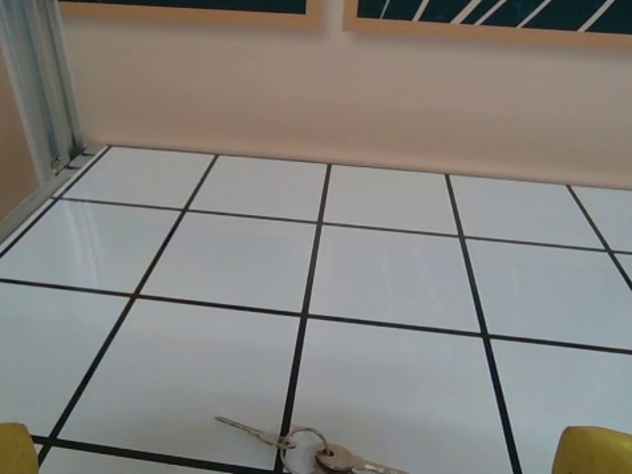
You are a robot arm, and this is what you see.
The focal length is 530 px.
Which lies at a shorter distance from the camera: point x=167, y=460 or the corner post located at x=31, y=59?
Answer:
Point x=167, y=460
How far is it from point x=167, y=460 over to point x=203, y=262 (mm)?
Answer:
About 143 mm
Would you say point x=414, y=92 is behind point x=44, y=240, depth-wise, from the camera's view? Write 1 for yes and 0 for no.
Answer:
1
Point x=185, y=444 — depth (mm)?
Answer:
About 219 mm
Distance from camera to point x=373, y=189 minus distance to point x=203, y=262: what is it (mm)?
Answer:
About 95 mm
Find out if point x=560, y=77 is farther than 180 mm from the camera
Write 1 for yes and 0 for no.
Answer:
1
Taking depth into account, what's the distance between the corner post located at x=31, y=59 and point x=44, y=240 (mm)?
Answer:
About 200 mm
Report the point-to-point distance between point x=373, y=189 and point x=185, y=444. In mm, please.
Answer:
About 264 mm
